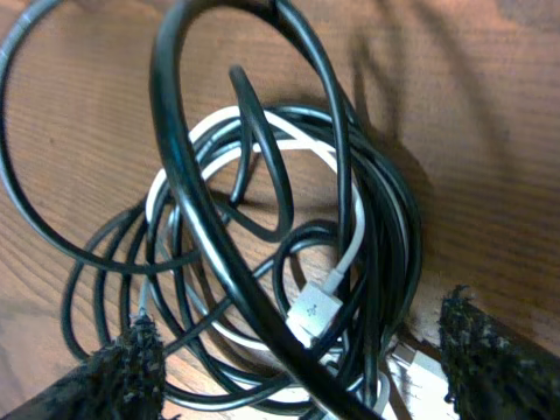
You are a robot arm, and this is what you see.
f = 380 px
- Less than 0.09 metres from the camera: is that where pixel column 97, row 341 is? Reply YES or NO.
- NO
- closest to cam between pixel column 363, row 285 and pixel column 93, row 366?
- pixel column 93, row 366
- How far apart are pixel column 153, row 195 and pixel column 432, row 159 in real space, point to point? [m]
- 0.117 metres
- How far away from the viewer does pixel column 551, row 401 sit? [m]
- 0.058 metres
